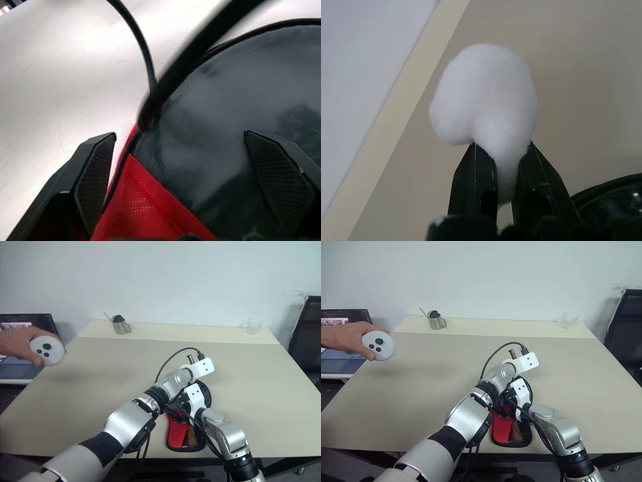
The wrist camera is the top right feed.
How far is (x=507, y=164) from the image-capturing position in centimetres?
6.6

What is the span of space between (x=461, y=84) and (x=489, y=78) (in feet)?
0.034

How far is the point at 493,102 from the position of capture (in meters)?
0.068

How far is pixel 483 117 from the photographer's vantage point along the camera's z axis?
0.226ft

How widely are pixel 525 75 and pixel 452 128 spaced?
0.119 ft

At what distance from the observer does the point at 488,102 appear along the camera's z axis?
0.068 m

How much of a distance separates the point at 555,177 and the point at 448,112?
1.75 inches

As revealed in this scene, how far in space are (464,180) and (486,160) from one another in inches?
0.39

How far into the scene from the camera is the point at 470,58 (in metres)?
0.076

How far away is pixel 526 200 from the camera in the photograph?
61mm

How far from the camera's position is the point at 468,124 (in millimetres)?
72

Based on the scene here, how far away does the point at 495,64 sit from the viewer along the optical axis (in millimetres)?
73

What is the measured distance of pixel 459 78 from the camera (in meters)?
0.073

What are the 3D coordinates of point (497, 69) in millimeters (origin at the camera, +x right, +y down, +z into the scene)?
(6, -19, 72)

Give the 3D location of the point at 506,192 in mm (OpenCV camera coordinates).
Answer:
(9, 25, 68)

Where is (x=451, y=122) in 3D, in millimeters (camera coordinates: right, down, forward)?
(-11, 0, 74)

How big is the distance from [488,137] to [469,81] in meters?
0.021
